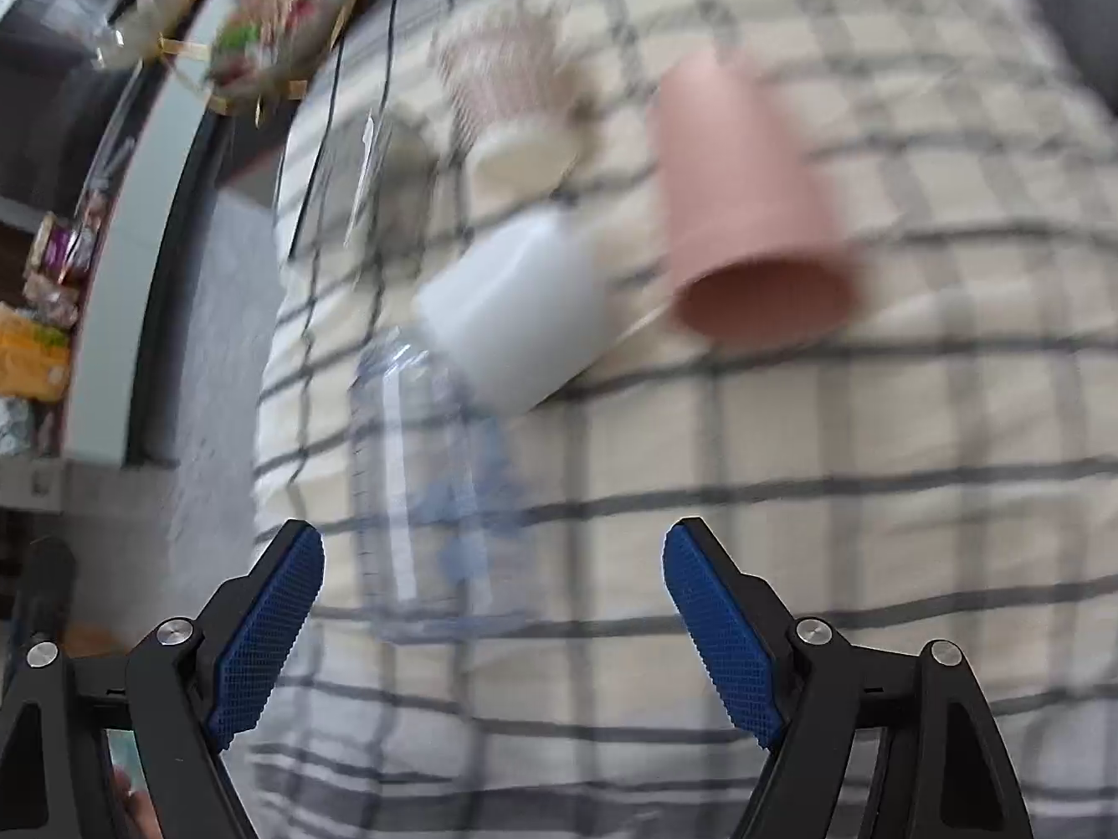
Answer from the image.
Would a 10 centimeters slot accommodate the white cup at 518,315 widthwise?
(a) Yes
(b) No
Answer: (a)
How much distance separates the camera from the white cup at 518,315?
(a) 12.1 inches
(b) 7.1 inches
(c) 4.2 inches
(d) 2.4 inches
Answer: (b)
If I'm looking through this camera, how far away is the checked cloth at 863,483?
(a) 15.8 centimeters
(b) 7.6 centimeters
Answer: (a)
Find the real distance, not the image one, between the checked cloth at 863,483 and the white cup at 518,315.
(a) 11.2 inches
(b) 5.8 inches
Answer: (b)
